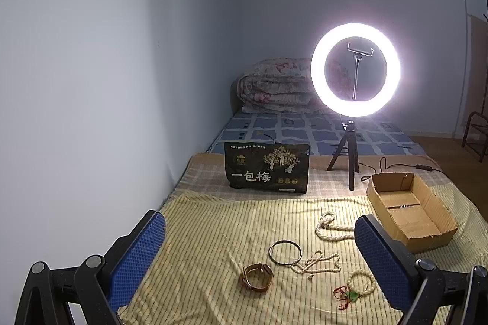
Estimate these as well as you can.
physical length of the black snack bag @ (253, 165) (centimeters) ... 23.8
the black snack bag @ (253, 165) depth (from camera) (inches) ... 25.6
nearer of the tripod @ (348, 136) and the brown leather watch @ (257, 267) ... brown leather watch
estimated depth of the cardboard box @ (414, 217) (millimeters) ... 490
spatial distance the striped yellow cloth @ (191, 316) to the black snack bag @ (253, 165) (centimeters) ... 43.2
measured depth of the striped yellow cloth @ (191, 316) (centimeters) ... 31.4
